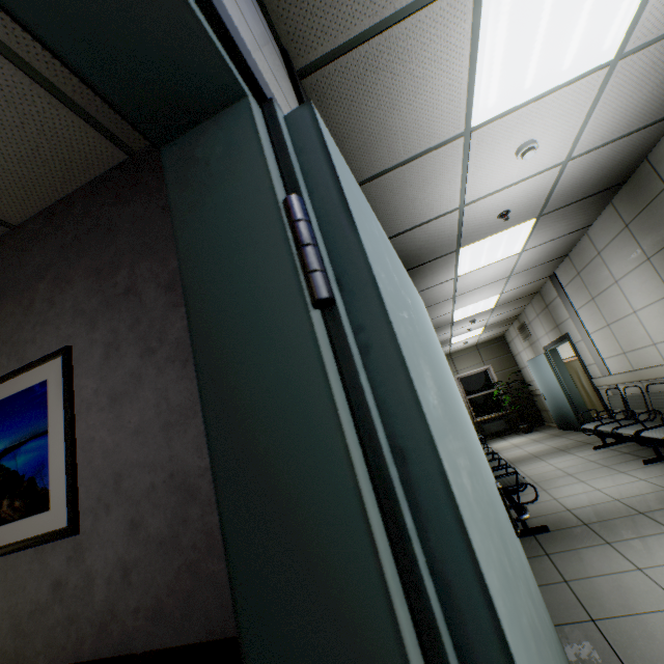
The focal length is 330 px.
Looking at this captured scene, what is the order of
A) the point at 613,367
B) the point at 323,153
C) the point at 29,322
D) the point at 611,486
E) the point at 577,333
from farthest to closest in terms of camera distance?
the point at 577,333, the point at 613,367, the point at 611,486, the point at 29,322, the point at 323,153

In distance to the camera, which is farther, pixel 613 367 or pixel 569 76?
pixel 613 367

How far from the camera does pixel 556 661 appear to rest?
85 centimetres

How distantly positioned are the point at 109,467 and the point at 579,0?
134 inches

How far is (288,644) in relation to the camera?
1.25ft

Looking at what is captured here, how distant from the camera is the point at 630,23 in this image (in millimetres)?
2043

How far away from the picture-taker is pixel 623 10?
1942 mm

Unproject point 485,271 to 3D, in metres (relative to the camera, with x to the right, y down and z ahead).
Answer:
(2.47, -0.98, 5.36)

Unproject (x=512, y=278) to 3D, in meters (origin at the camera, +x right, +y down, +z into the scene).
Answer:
(3.32, -0.98, 6.12)

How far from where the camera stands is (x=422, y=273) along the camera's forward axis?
186 inches

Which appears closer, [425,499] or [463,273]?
[425,499]

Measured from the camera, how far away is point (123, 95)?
540 millimetres

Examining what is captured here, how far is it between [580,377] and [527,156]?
8333 mm

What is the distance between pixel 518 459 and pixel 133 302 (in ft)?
26.4

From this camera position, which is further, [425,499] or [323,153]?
[323,153]

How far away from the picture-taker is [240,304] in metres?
0.50

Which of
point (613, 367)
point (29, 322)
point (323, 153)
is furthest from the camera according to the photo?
point (613, 367)

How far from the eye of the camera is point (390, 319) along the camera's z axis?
48 cm

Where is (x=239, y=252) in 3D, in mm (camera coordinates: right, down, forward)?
(-147, -125, 525)

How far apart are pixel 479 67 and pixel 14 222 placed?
3.07m

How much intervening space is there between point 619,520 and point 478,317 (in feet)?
18.7

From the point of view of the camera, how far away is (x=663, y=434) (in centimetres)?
392

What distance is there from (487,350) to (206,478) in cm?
1258
